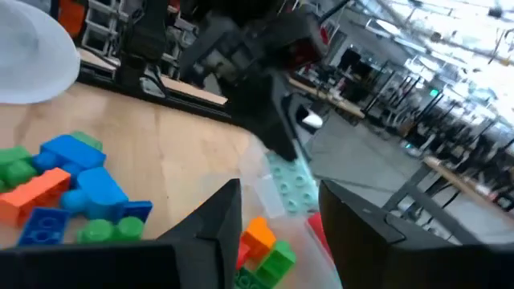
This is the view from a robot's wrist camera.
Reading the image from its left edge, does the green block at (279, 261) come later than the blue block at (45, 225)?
yes

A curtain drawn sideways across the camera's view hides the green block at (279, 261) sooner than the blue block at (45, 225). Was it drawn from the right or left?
right

